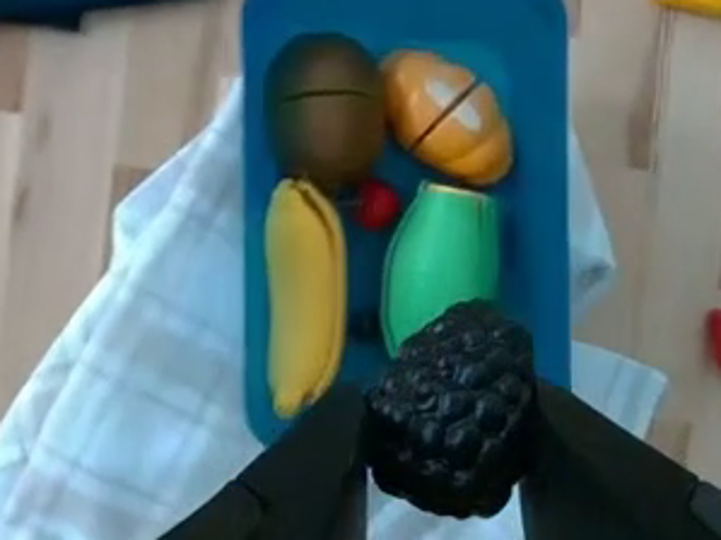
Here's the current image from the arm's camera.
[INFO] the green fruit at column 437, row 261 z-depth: 32 cm
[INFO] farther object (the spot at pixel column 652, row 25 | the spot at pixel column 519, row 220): the spot at pixel column 652, row 25
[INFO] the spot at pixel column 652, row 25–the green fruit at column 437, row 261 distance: 19 cm
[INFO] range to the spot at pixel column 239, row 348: 36 cm
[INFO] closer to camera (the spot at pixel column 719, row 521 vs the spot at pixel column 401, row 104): the spot at pixel column 719, row 521
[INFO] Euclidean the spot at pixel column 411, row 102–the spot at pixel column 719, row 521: 29 cm
